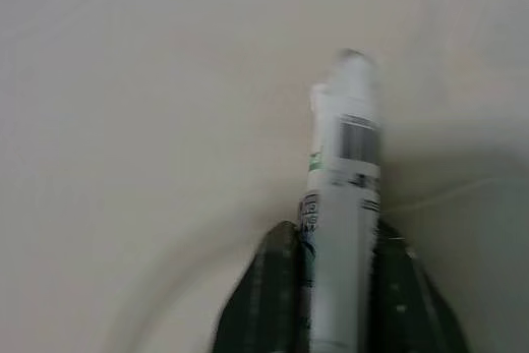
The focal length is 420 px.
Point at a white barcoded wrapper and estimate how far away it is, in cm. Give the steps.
Position in the image: (341, 213)
Edge pixels: (303, 227), (375, 229)
Size in pixels = sqrt((375 - 303)^2 + (229 - 227)^2) = 72 px
Physical size ≈ 1.5 cm
Distance = focal length * physical size / size in pixels = 420 * 1.5 / 72 = 8.8 cm
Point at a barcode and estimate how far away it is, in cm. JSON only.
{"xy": [358, 138], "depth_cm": 9.0}
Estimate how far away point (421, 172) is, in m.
0.10
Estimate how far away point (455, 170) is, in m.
0.10
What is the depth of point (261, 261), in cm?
7.8
